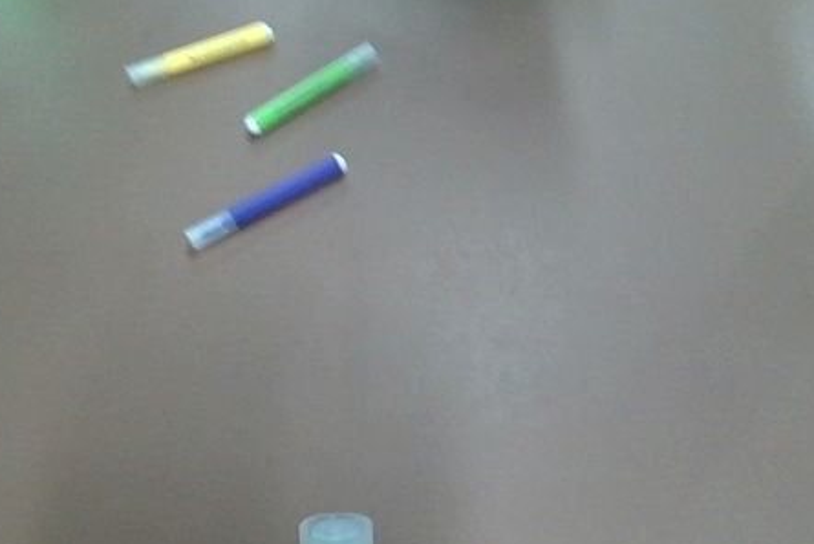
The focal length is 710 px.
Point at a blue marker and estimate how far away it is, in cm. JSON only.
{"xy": [332, 167], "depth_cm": 54.0}
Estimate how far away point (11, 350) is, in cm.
49.1
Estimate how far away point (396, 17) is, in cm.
64.4
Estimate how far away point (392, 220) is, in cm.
52.0
